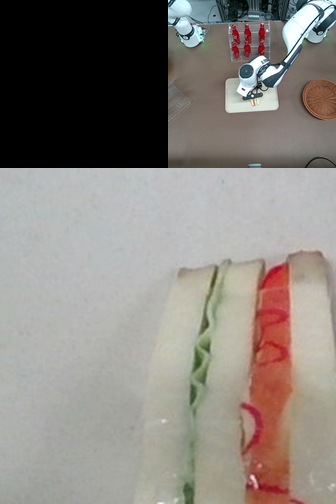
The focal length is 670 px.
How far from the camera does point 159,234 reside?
0.222 metres

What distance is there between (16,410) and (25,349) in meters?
0.021

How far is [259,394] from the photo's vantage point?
0.175 meters

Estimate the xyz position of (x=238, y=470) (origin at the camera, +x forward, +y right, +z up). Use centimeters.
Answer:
(16.1, 1.7, -3.3)

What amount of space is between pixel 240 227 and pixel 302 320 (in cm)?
4.1

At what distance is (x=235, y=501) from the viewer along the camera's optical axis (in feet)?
0.510

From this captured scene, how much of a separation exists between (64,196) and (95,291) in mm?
30

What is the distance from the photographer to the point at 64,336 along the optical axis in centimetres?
23.2

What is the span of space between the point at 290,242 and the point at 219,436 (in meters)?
0.074

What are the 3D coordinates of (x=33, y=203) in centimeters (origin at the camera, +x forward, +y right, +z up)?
(23.1, -4.1, 4.1)

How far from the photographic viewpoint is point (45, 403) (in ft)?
0.774

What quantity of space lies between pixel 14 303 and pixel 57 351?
0.067 ft

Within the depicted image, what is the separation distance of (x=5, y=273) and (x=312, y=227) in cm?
10.0

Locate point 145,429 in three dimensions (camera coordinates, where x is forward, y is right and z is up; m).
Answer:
(0.179, -0.006, -0.025)

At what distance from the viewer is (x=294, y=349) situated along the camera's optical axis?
18.4 cm

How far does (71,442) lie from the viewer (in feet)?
0.771

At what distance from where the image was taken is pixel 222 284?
212 millimetres

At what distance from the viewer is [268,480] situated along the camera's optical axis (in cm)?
15.8
